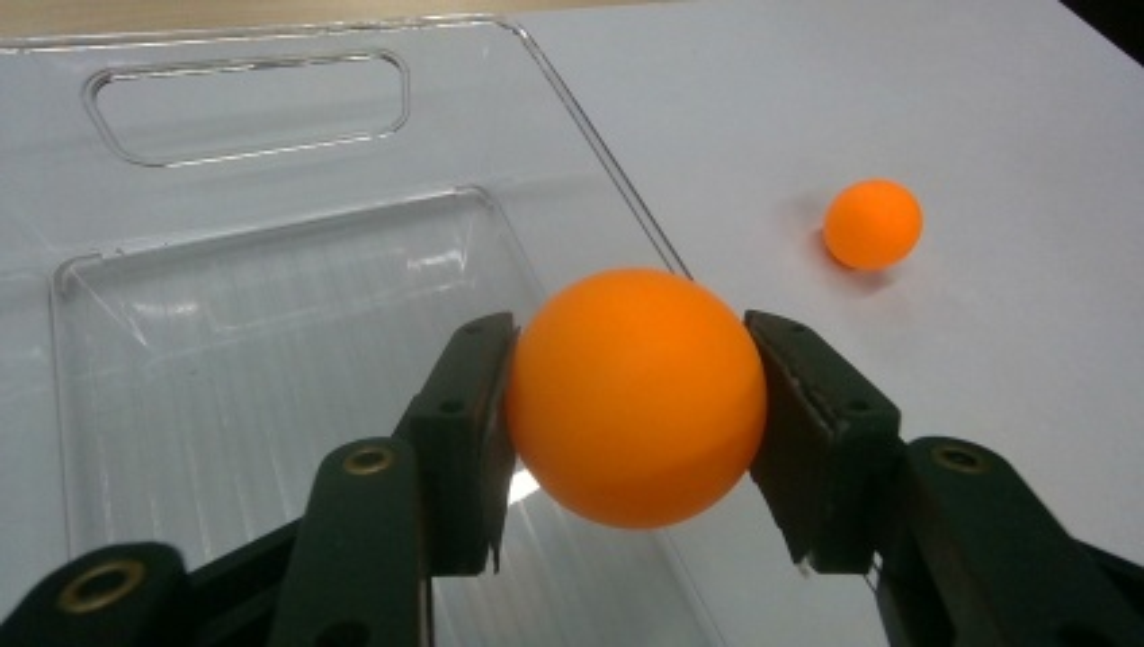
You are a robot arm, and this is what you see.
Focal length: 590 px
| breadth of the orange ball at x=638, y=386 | 3.5 cm |
